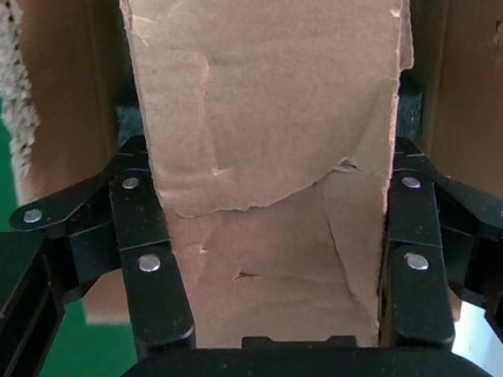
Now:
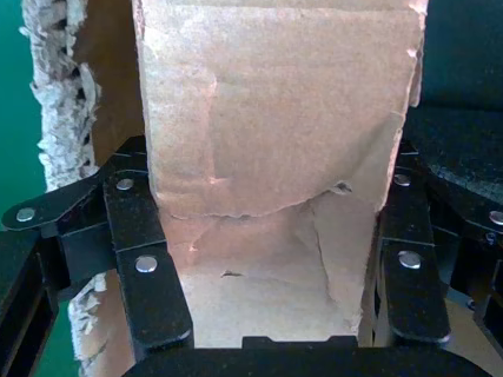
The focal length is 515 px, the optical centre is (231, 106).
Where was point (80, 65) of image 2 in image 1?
[5, 3]
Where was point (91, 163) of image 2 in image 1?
[16, 66]
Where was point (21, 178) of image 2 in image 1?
out of view
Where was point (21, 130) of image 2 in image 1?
out of view
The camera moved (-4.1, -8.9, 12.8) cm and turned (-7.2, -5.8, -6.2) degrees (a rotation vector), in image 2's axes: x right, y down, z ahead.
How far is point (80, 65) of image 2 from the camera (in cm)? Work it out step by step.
Match in image 1: (5, 3)
Lens distortion: small
Without the rotation = (5, 3) rotated by (7.2, 5.8, 6.2) degrees = (74, -82)
Parallax in y = -82 − 65 = -147 px
Pixels from centre = -82 − 106 = -188 px
Depth = (focal length × move down − pixels from centre × move ahead) ÷ parallax = (515 × (-8.9) − (-188) × 12.8) ÷ (-147) = (-4583.5 − (-2406.4)) ÷ (-147) = -2177.1 ÷ (-147) = 14.8 cm
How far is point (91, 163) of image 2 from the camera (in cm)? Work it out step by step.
Match in image 1: (16, 66)
Lens distortion: small
Without the rotation = (16, 66) rotated by (7.2, 5.8, 6.2) degrees = (80, -17)
Parallax in y = -17 − 163 = -180 px
Pixels from centre = -17 − 106 = -123 px
Depth = (focal length × move down − pixels from centre × move ahead) ÷ parallax = (515 × (-8.9) − (-123) × 12.8) ÷ (-180) = (-4583.5 − (-1574.4)) ÷ (-180) = -3009.1 ÷ (-180) = 16.7 cm
